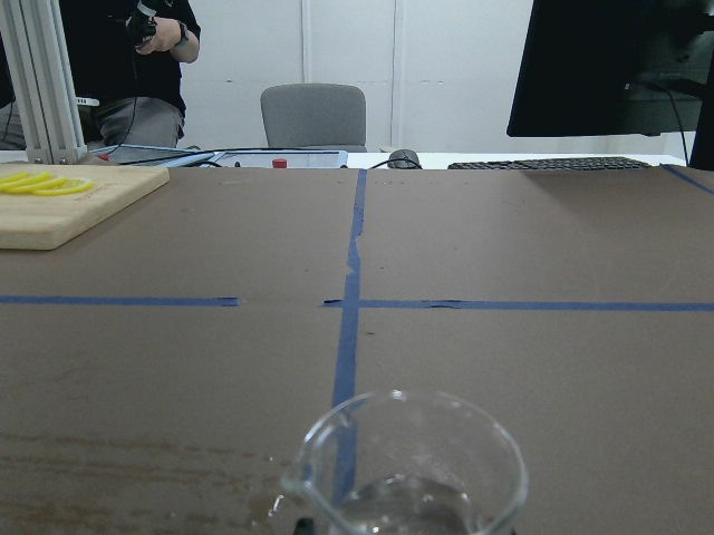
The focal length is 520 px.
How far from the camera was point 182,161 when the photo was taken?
108.9 centimetres

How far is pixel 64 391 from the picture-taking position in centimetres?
24.1

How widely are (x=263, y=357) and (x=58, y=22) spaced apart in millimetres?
584

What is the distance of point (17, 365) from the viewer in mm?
261

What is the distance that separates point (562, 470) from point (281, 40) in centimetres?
250.9

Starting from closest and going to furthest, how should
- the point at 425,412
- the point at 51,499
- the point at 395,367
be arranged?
the point at 51,499
the point at 425,412
the point at 395,367

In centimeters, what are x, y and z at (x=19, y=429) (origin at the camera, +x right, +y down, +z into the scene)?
(-14.3, 6.9, 21.7)

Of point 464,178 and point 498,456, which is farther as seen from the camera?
point 464,178

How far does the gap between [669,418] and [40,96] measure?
2.376 ft

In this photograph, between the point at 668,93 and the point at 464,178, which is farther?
the point at 668,93

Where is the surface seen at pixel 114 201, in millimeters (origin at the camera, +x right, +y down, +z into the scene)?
(-233, -62, 492)

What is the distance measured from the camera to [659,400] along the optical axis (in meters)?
0.239

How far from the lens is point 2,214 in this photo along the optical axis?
43.8 cm

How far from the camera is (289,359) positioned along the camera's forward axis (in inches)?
10.57

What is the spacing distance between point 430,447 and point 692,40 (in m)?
0.796

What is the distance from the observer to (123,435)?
0.215m

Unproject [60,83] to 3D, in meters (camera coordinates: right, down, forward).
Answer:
(-0.364, -0.224, 0.630)

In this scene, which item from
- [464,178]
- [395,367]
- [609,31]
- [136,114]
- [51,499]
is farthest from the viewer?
[136,114]

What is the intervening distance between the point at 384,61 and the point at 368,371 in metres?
2.400

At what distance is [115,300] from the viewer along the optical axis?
0.329m

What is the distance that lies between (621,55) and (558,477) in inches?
27.64

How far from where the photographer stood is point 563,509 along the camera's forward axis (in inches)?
7.12

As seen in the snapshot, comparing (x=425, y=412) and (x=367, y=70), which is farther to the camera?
(x=367, y=70)
